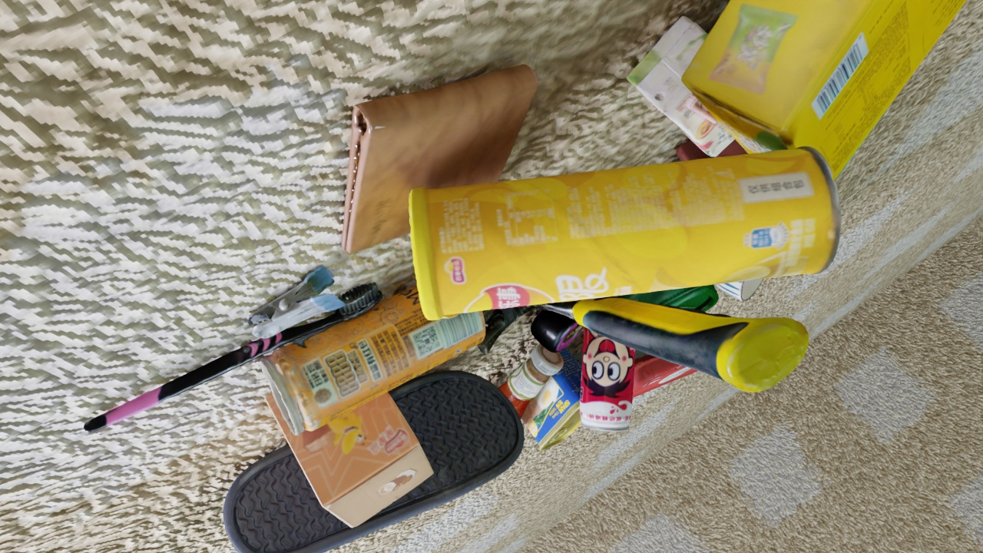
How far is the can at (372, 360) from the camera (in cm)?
48.0
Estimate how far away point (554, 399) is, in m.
0.77
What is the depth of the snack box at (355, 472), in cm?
53.0
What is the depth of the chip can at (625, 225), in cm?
37.6
